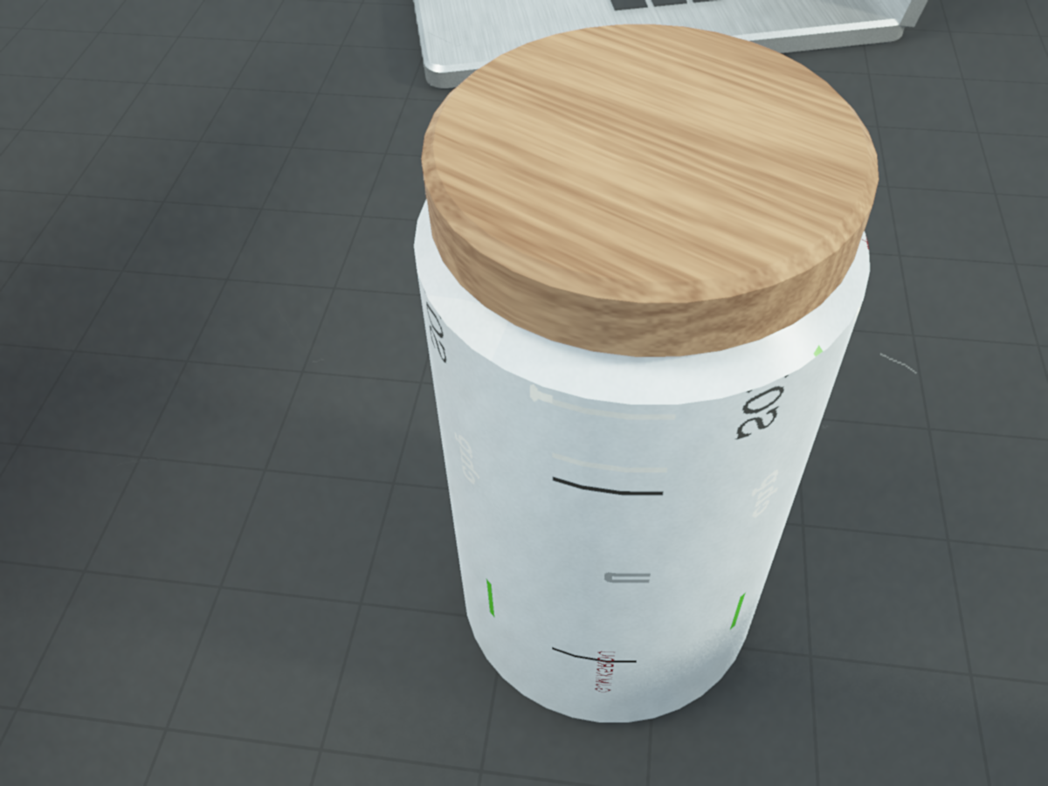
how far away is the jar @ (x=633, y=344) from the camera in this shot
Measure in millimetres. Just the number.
136

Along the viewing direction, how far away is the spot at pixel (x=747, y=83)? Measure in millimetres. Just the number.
160

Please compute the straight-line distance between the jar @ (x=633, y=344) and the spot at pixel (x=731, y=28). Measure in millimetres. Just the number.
348

